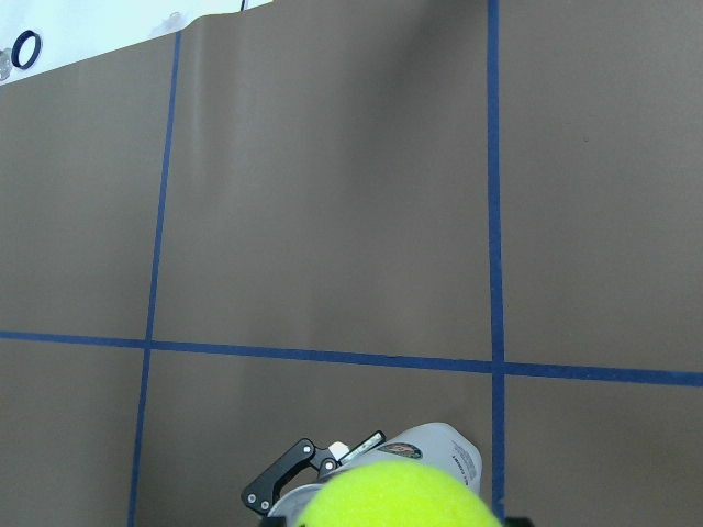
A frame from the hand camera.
The depth of pixel (79, 295) is 66.5 cm.
Pixel (232, 321) has a depth from the camera of 54.8 cm.
As far as I can tell, pixel (394, 250) is 47.6 cm from the camera.
Measured point to point, pixel (394, 250) and pixel (670, 35) are 28.1 cm apart.
